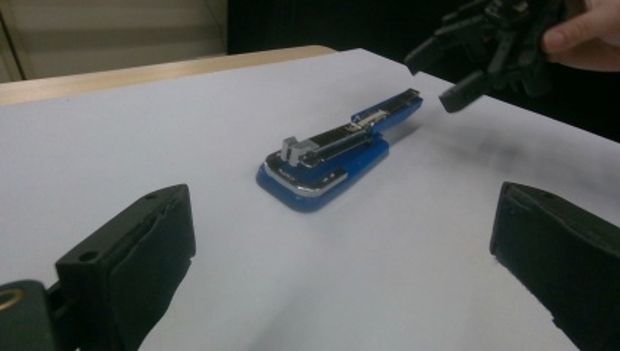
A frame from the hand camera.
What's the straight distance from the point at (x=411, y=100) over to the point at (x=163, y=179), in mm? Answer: Looks like 254mm.
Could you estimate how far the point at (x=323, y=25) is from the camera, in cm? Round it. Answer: Estimated at 114cm.
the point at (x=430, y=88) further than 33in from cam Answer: no
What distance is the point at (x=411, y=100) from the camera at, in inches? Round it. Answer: It's about 13in away.
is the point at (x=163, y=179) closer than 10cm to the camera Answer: no
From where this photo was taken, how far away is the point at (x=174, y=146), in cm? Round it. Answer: I'd say 26cm.
